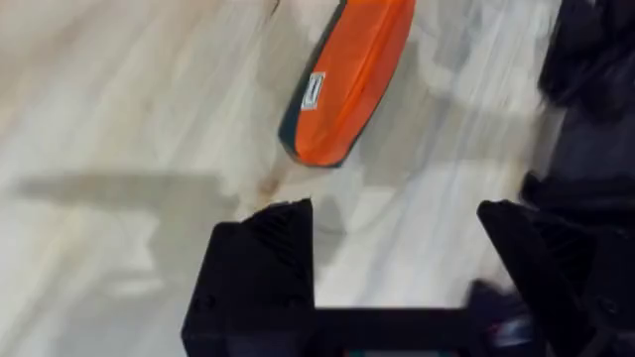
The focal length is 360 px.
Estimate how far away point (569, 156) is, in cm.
54.3
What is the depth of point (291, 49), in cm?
39.4
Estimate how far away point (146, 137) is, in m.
0.33
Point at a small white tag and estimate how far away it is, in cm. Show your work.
Location: (315, 90)
Endpoints: (307, 111), (318, 71)
Apparent size = √((318 − 307)² + (111 − 71)²) = 41 px
Actual size ≈ 4.0 cm
Distance from the camera = focal length × actual size / apparent size = 360 × 4.0 / 41 = 35.1 cm
